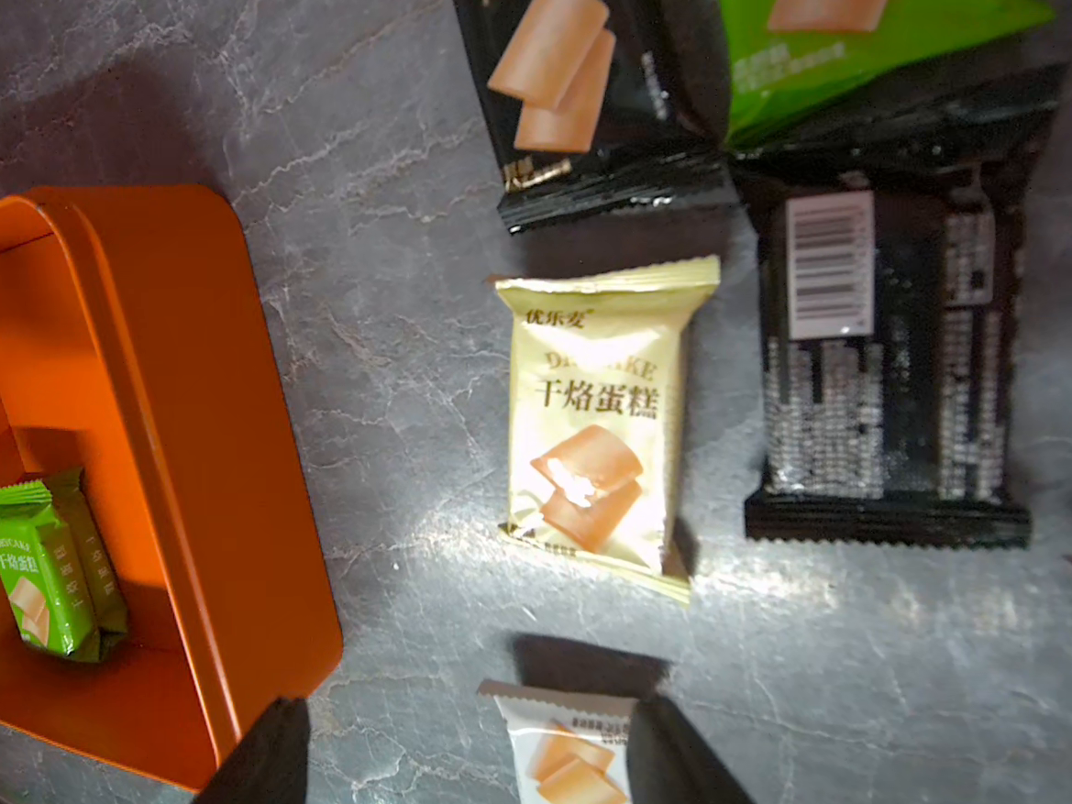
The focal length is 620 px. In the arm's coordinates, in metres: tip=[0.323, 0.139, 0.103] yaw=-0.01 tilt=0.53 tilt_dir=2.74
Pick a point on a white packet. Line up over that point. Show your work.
White packet: pixel (573, 790)
Spot straight below the gripper: (607, 521)
Gap right in the image ≈ -0.006 m
Gap up in the image ≈ -0.087 m
Image right, in the arm's axes = (cos(yaw), sin(yaw)) = (cos(-0.01), sin(-0.01)) = (1.000, -0.010)
Image up, in the arm's axes = (-sin(yaw), cos(yaw)) = (0.010, 1.000)
Move = gap right × image right + gap up × image up = -0.006 × (1.000, -0.010) + (-0.087) × (0.010, 1.000) = (-0.007, -0.087) m
Goal = tip + move = (0.323, 0.139) + (-0.007, -0.087) = (0.316, 0.052) m
Distance to move = √((-0.007)² + (-0.087)²) = 0.087 m
Already lined up (within 0.02 m)? 0.087 ≥ 0.02, so no
